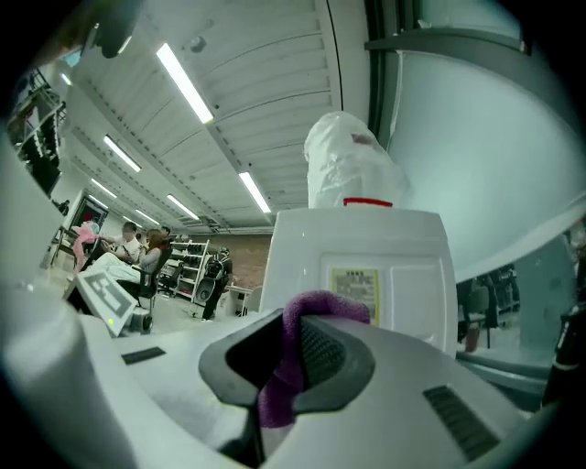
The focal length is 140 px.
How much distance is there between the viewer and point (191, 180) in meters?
2.716

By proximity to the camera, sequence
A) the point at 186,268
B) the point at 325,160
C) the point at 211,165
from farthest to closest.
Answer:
the point at 186,268 > the point at 211,165 > the point at 325,160

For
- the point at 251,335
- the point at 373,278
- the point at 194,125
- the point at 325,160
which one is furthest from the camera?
the point at 194,125

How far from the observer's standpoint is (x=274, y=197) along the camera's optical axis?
3171 millimetres

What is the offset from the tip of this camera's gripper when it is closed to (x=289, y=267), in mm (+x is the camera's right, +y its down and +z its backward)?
(2, -16, -75)

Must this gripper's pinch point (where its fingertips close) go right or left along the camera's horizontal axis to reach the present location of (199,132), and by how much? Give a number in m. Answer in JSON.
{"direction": "left", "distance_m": 1.526}

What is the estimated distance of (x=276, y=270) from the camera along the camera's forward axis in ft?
0.602

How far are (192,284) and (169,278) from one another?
27.49 inches

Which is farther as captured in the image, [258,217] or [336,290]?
[258,217]

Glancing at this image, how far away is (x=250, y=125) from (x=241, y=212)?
2.479 metres

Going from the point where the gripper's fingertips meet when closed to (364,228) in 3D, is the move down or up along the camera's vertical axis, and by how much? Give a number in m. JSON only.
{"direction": "up", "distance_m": 0.068}

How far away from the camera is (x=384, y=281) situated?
14.7 centimetres

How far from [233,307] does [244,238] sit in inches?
80.31

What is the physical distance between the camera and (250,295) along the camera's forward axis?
53.27 inches

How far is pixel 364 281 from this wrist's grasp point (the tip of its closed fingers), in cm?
10.4

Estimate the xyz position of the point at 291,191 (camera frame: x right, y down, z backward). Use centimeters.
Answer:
(-3.9, -103.5, -295.1)

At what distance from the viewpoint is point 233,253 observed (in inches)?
161.38

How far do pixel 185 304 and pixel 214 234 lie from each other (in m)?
2.522

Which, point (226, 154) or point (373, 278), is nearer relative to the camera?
point (373, 278)

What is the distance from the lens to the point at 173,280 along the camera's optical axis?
319.0 centimetres

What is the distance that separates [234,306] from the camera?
10.663 feet

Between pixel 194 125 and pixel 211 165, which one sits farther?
pixel 211 165

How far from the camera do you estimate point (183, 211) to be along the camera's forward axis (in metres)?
3.794

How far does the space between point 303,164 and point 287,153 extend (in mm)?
351

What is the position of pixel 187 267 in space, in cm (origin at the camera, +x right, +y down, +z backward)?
(-326.6, 85.8, -363.3)

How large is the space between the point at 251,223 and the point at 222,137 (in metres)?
2.734

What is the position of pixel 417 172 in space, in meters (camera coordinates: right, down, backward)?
(0.807, -0.434, -0.678)
